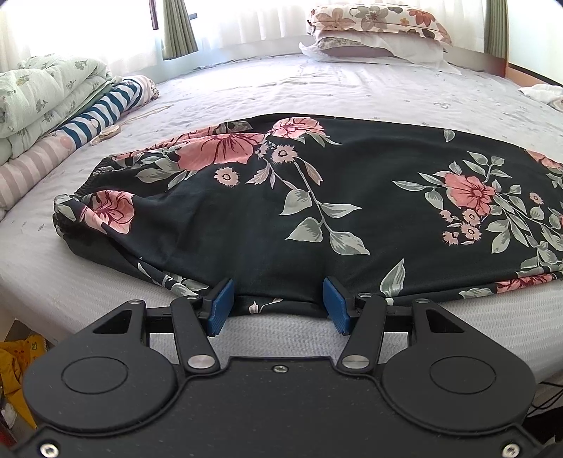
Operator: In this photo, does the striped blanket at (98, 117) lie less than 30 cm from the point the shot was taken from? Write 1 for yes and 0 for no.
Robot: 0
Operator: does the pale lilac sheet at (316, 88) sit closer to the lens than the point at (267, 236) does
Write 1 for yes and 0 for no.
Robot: 0
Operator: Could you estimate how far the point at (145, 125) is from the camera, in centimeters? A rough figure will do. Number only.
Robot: 53
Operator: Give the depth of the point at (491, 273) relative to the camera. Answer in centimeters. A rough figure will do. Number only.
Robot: 14
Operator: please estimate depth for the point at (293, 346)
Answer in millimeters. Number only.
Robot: 129
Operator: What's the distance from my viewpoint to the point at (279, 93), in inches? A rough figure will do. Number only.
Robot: 22
